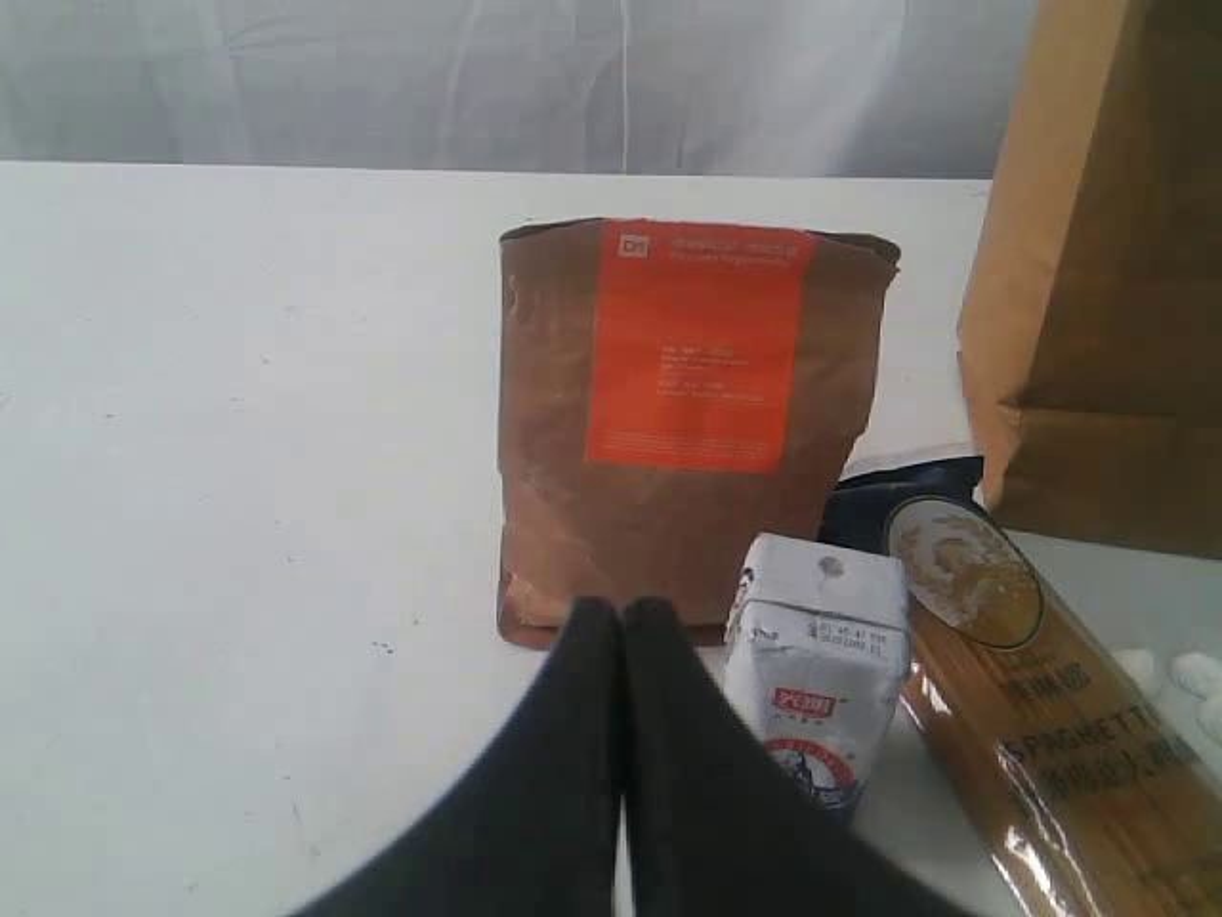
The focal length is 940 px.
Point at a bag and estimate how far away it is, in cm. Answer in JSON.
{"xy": [690, 363], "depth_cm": 30.2}
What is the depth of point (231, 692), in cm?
34.4
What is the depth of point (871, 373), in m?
0.307
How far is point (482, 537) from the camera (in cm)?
41.2
